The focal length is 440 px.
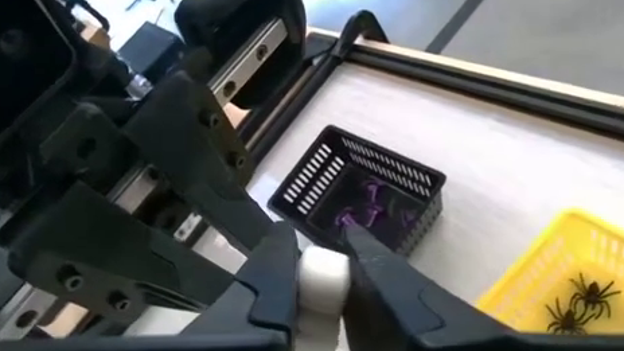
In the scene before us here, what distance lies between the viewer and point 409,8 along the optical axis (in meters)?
1.897

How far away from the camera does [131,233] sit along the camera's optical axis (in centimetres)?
12.0

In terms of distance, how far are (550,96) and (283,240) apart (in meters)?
0.392

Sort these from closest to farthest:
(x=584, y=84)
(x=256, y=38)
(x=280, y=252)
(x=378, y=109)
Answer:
(x=280, y=252), (x=256, y=38), (x=378, y=109), (x=584, y=84)

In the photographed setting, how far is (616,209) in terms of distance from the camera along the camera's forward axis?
348 mm

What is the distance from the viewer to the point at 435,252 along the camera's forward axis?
403mm

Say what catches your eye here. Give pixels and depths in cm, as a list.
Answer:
- yellow basket (615, 253): 30.3 cm

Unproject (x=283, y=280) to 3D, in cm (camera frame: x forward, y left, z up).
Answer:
(7.6, 0.5, -1.8)

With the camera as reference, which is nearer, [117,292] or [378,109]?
[117,292]

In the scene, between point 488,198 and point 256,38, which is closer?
point 256,38

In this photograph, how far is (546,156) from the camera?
1.302 feet

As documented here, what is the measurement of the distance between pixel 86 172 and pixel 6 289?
45 mm

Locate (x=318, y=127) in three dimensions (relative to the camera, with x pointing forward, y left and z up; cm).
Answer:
(56.8, -0.7, 6.2)

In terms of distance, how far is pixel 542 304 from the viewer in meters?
0.330

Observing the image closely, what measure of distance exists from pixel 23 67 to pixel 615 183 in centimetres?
40.0

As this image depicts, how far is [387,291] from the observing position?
75 mm

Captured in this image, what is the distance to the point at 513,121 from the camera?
0.431m

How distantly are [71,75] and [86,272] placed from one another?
61mm
